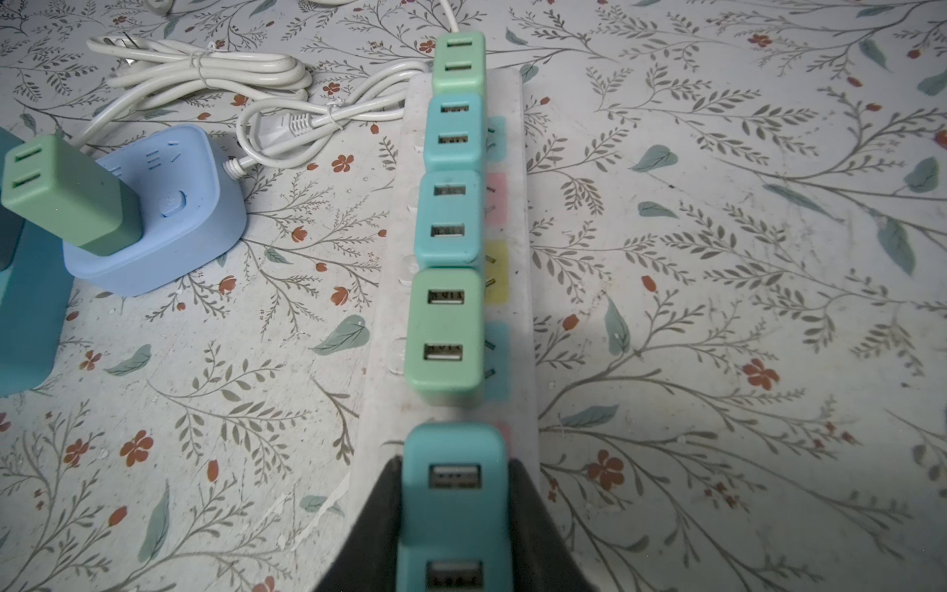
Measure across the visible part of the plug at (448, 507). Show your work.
Real size ≈ 2.3 cm
Endpoints: (401, 507), (507, 507)
Size in pixels = 507 − 401 = 106 px
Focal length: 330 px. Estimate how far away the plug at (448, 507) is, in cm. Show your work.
Distance from the camera = focal length × real size ÷ size in pixels = 330 × 2.3 ÷ 106 = 7.2 cm
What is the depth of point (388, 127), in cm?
25.8
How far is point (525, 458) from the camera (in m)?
0.134
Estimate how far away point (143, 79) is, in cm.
26.9
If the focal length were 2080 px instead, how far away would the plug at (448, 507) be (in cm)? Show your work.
Distance from the camera = focal length × real size ÷ size in pixels = 2080 × 2.3 ÷ 106 = 45.1 cm
